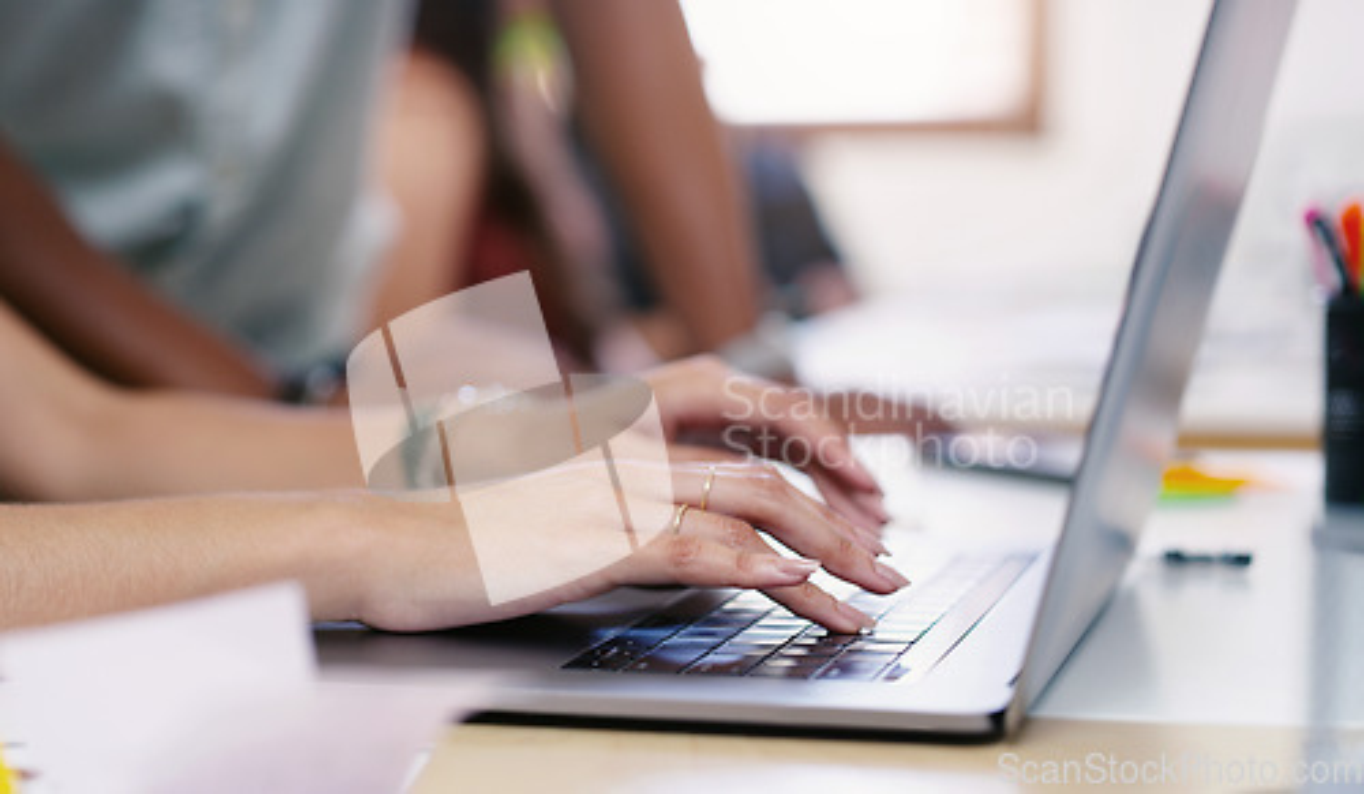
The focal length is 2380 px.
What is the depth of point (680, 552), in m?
0.75
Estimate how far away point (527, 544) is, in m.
0.77
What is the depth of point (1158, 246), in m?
0.67
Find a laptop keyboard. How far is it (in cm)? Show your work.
Position in the image: (806, 642)
Endpoints: (566, 664), (1029, 560)
Span in pixels = sqrt((1029 - 566)^2 + (664 - 560)^2) = 475 px
True span: about 15.0 cm
Distance from the camera = focal length * true span / span in pixels = 2380 * 15.0 / 475 = 75.2 cm
